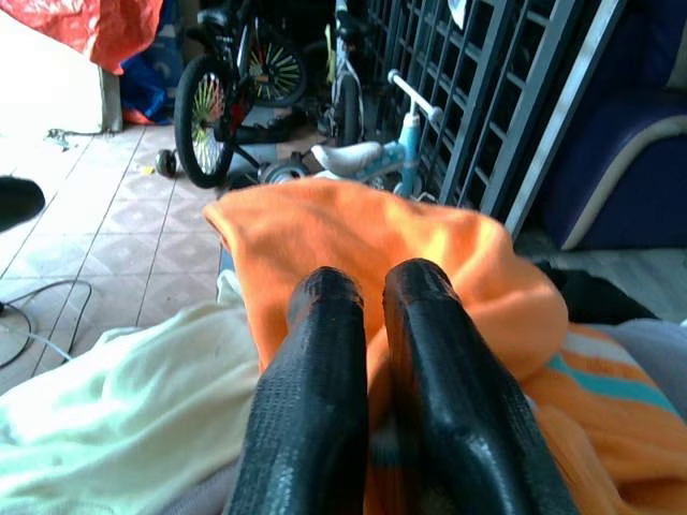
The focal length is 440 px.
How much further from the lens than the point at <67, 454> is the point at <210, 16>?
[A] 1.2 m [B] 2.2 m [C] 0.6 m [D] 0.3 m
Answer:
A
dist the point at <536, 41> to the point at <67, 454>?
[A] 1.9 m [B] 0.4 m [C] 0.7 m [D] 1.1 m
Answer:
D
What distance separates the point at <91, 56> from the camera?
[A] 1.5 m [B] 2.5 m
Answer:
A
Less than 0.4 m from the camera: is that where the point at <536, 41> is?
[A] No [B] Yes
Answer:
A
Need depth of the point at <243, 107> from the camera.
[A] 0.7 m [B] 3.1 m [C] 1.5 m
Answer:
C
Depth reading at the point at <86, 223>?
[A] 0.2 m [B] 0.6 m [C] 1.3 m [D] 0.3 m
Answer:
C
